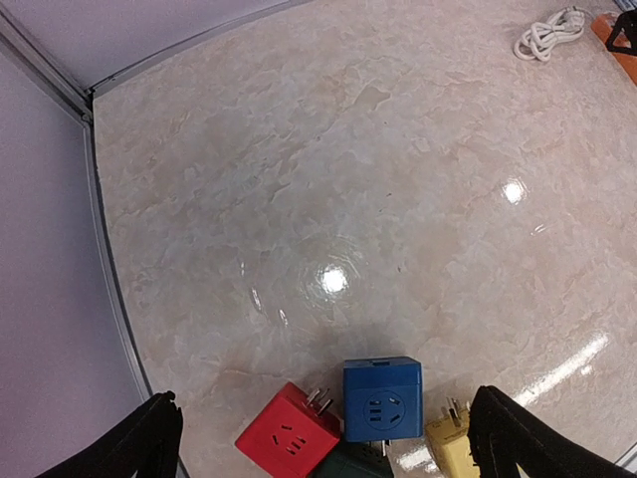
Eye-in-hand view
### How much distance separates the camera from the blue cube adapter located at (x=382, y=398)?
23.6 centimetres

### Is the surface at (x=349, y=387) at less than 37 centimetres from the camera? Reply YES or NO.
YES

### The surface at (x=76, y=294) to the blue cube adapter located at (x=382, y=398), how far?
31.7 centimetres

